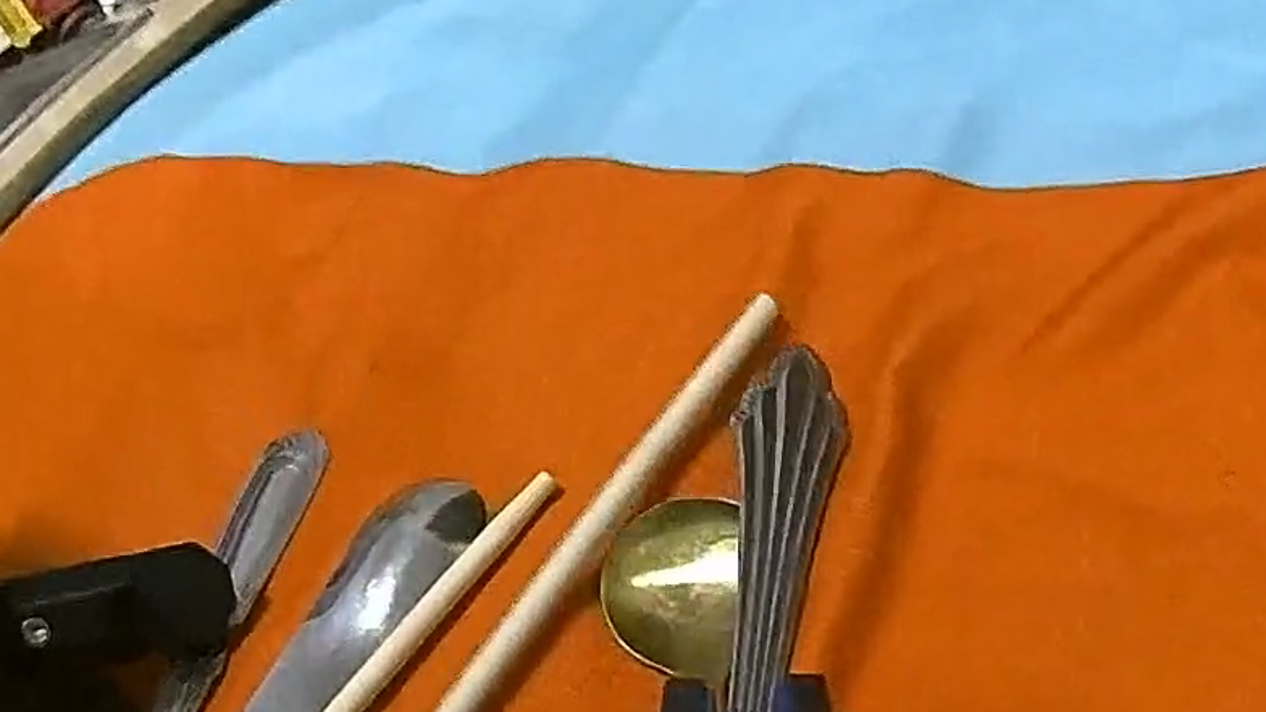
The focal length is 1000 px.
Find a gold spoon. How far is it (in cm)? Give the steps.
Location: (669, 573)
Endpoints: (601, 590), (736, 594)
Size in the image = sqrt((736 - 601)**2 + (594 - 590)**2) = 135 px
True size ~ 2.0 cm
Distance = focal length * true size / size in the image = 1000 * 2.0 / 135 = 14.8 cm
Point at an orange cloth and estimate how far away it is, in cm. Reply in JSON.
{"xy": [1207, 565], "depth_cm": 12.7}
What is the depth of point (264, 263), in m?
0.240
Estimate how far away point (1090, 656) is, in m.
0.125
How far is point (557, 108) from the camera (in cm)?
24.4
